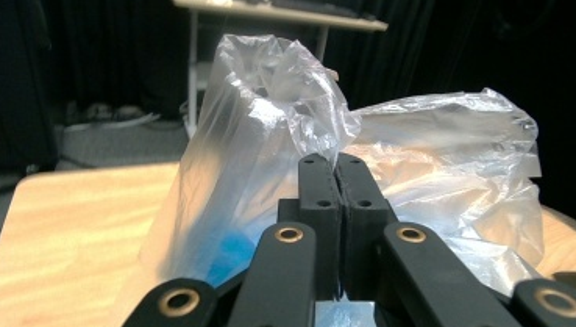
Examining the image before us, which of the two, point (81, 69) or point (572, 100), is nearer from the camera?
point (572, 100)

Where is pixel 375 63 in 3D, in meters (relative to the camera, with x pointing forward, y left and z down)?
(2.391, -0.622, -0.710)

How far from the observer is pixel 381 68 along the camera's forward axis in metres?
2.423

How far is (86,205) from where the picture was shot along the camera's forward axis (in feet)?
1.434

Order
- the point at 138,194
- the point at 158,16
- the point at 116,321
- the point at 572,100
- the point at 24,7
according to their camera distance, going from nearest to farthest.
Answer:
the point at 116,321, the point at 138,194, the point at 24,7, the point at 572,100, the point at 158,16

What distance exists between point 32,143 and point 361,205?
1.574 metres

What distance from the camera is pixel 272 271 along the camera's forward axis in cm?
6.0

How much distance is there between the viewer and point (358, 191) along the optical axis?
0.087m

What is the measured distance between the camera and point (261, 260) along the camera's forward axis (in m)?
0.063

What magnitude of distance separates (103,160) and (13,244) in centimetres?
134.0

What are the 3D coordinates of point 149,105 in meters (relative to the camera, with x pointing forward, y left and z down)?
(1.998, 0.812, -0.338)

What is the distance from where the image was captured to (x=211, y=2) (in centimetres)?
137.3

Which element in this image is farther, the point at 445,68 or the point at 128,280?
the point at 445,68

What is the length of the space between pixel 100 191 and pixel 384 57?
2.284 m

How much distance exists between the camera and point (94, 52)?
186.3cm

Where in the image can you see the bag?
(277, 154)

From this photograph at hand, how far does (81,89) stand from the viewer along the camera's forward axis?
1900mm

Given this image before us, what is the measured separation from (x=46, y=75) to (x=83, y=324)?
4.414ft
